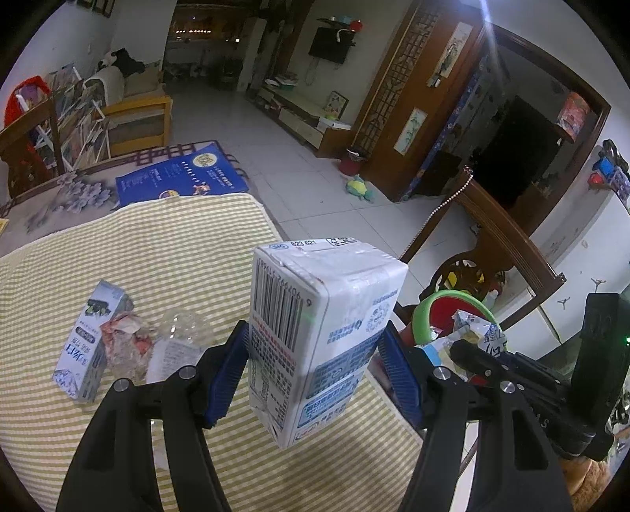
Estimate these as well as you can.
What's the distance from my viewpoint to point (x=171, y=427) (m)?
0.05
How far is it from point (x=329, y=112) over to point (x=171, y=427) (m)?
3.16
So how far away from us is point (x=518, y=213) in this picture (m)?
2.04
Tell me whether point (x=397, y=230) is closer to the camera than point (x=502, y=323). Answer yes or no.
no
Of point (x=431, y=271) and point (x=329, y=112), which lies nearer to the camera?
point (x=431, y=271)
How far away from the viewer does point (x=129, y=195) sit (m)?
0.35
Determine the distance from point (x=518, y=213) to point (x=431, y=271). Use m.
1.61
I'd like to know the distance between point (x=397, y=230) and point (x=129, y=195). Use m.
1.98
